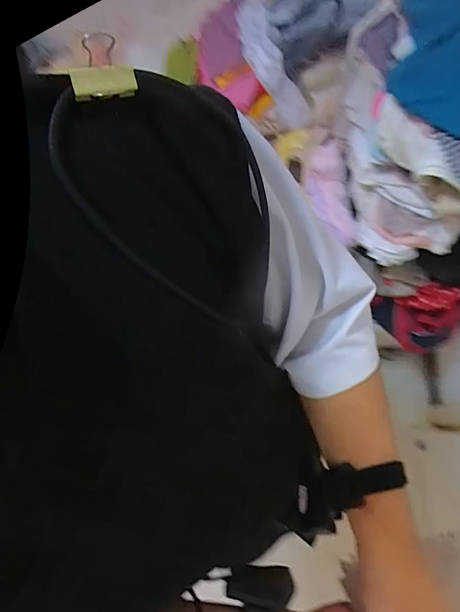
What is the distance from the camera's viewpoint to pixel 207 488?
1.673 feet

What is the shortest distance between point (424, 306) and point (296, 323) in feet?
2.209

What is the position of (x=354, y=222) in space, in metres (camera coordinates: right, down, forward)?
(0.284, -0.191, 0.873)

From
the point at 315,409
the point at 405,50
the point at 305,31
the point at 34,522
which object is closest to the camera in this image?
the point at 315,409

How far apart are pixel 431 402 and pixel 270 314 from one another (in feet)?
3.945

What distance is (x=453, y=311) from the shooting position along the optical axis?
2.968ft

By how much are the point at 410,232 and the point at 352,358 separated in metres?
0.428

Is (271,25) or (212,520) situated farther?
(271,25)

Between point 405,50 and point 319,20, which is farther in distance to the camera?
point 319,20

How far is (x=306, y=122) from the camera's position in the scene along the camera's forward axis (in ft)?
3.808

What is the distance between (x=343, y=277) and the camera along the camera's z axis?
0.342m

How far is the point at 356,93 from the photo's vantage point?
81.8cm

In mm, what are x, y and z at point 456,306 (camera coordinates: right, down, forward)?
(527, 2, 892)

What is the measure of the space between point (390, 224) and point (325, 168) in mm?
261

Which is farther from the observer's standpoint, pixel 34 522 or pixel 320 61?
pixel 320 61

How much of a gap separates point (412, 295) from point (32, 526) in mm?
819

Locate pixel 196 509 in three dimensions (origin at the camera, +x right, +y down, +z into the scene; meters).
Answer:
(-0.044, 0.270, 0.506)

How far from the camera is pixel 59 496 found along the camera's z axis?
0.507 metres

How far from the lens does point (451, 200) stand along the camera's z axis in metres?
0.591

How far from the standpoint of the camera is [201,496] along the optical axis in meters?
0.510

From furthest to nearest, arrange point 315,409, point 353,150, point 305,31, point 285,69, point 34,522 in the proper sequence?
point 285,69, point 305,31, point 353,150, point 34,522, point 315,409

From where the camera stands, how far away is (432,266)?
79.8 centimetres

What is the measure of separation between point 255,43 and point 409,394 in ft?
4.149
